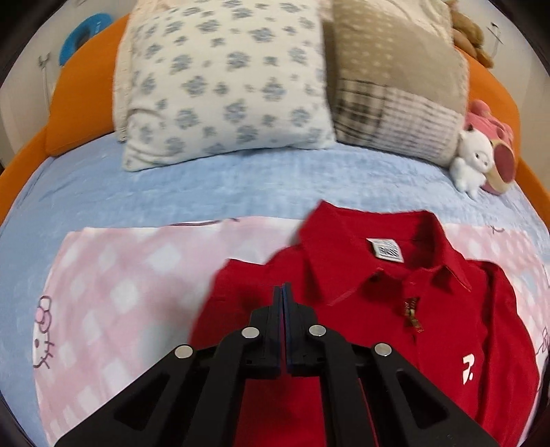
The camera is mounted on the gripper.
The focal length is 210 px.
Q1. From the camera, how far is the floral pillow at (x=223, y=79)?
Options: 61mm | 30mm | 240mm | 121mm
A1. 240mm

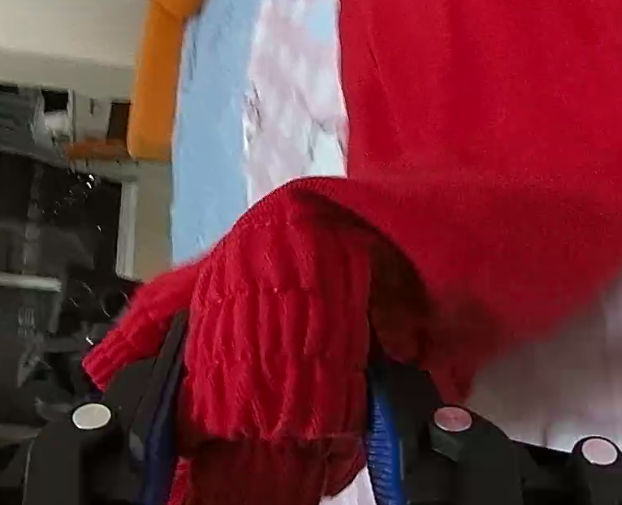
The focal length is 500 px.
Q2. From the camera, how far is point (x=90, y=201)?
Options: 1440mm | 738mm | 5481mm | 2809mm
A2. 2809mm

